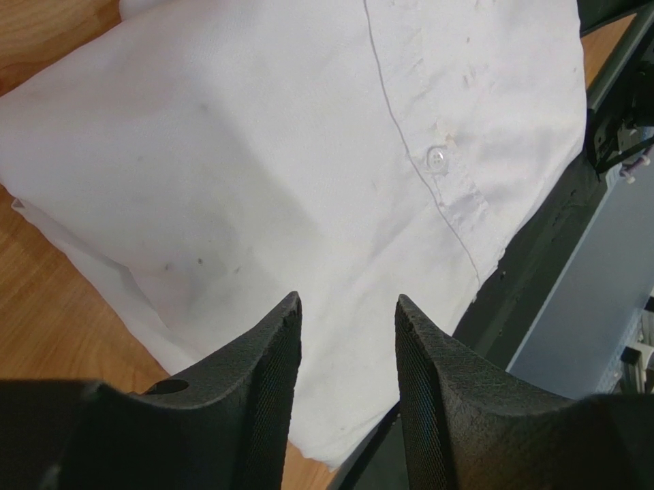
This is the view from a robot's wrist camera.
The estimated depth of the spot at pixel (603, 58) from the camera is 41.0cm.
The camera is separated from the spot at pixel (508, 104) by 24.2cm.
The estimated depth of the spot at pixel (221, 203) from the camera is 15.2cm.
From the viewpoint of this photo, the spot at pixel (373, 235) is 20.5cm away.
